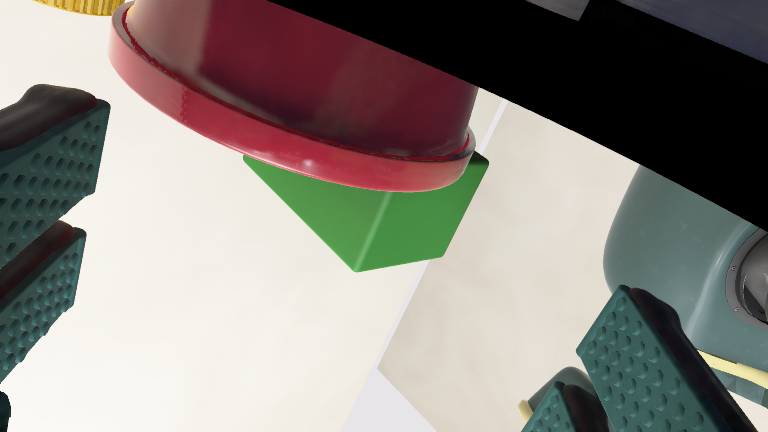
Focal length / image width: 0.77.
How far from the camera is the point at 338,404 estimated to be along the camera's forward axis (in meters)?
1.285

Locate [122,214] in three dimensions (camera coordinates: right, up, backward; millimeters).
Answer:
(-276, 2, -628)

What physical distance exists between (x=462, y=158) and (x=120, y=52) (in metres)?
0.085

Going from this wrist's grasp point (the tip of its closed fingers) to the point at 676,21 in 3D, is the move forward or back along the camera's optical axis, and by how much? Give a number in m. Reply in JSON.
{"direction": "forward", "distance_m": 0.066}

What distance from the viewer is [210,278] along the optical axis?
77.8 cm

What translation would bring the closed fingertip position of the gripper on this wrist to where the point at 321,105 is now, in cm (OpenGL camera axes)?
(-0.4, 4.1, 0.8)

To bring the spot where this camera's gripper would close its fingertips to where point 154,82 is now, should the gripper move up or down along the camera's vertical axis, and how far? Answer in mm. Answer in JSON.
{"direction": "up", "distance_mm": 46}

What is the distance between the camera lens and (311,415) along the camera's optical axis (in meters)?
1.224

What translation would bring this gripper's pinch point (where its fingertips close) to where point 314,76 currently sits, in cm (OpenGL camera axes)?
(-0.5, 4.6, 1.0)

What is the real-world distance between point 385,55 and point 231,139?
0.122 feet

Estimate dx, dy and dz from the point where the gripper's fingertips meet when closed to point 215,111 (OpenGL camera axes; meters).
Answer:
(-0.026, 0.039, 0.010)

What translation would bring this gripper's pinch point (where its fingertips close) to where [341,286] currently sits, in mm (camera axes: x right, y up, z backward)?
(-63, -103, -880)

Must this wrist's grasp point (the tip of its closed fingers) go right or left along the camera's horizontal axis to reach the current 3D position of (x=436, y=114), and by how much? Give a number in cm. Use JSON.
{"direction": "right", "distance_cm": 2.2}

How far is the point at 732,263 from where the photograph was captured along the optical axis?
636 mm

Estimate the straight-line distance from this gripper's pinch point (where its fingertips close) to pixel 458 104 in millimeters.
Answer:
54

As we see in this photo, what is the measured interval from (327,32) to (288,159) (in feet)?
0.090

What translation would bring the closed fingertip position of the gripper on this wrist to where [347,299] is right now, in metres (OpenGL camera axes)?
(-0.055, -0.131, -0.919)

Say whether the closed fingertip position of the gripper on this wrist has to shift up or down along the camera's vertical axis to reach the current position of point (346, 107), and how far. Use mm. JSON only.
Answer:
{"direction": "up", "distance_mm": 41}

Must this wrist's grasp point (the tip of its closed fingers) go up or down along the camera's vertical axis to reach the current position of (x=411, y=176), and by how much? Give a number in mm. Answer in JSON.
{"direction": "up", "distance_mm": 27}

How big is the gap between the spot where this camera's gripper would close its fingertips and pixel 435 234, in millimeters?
69
